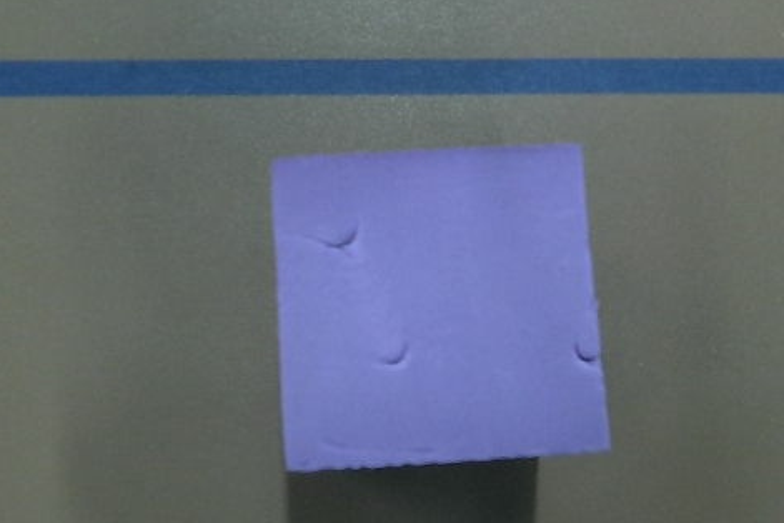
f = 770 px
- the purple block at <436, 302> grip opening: 6 cm
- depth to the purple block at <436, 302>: 15 cm
